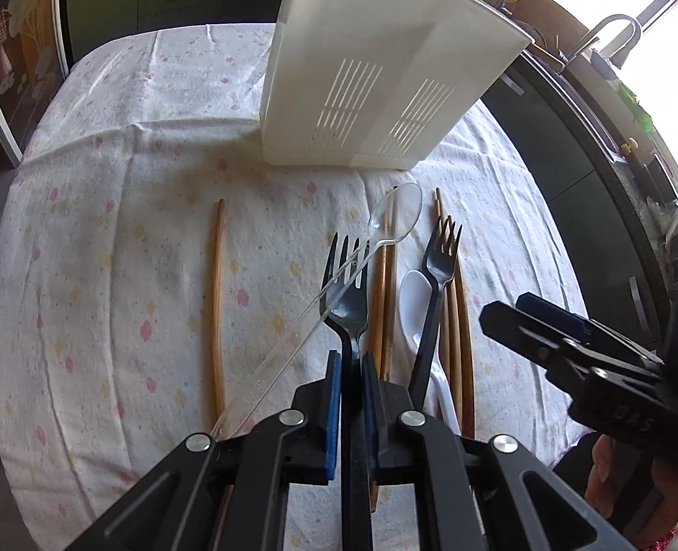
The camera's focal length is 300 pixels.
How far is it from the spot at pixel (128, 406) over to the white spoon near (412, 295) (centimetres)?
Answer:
18.5 cm
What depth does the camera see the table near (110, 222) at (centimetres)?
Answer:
15.0 cm
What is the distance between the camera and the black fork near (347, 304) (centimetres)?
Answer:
14.5 cm
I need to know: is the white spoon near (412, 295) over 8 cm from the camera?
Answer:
Yes
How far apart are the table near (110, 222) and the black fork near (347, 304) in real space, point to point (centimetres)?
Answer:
16.2 cm
